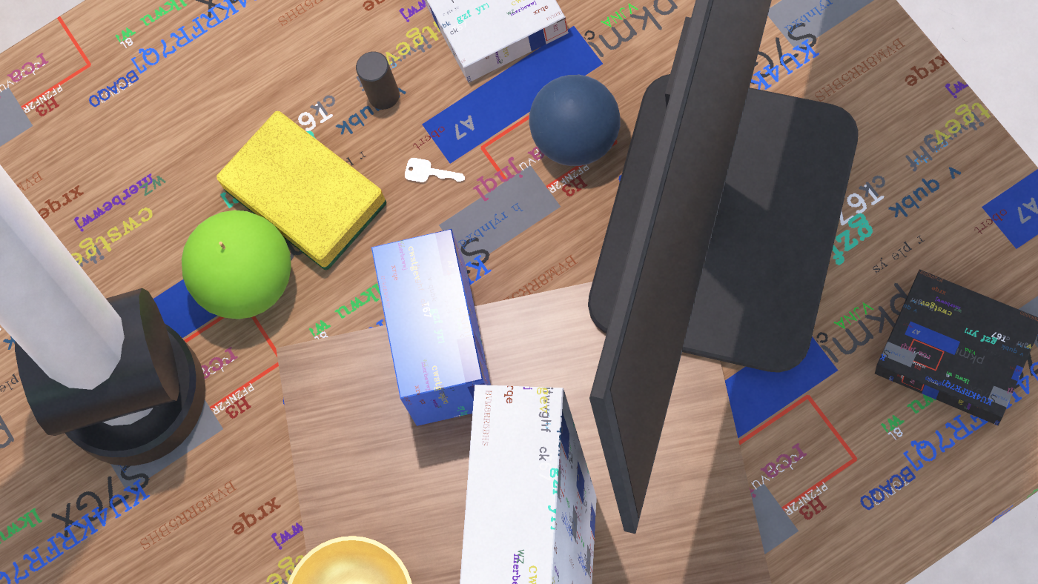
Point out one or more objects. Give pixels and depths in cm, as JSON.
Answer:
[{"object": "ball", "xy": [574, 120], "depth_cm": 144.5}, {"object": "box", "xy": [959, 347], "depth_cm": 140.1}]

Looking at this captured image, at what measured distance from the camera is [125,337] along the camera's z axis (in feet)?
4.444

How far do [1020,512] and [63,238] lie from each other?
1161mm

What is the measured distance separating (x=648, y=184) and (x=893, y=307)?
0.487 meters

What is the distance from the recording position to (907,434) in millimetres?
1410

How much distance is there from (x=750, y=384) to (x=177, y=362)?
431mm

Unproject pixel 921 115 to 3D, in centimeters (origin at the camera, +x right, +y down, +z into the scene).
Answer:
(31.2, -13.6, 148.9)

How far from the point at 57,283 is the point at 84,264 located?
28.8 cm

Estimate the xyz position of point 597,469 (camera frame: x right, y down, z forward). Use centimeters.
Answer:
(5.8, 13.2, 142.3)

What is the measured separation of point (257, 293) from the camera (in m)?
1.439

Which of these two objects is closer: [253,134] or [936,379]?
[936,379]

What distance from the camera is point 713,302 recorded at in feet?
4.740

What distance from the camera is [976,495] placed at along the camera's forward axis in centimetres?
139.1

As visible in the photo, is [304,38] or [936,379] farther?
[304,38]

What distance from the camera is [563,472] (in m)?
1.150

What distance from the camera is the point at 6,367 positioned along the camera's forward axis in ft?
4.926

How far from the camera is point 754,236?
145.8 cm
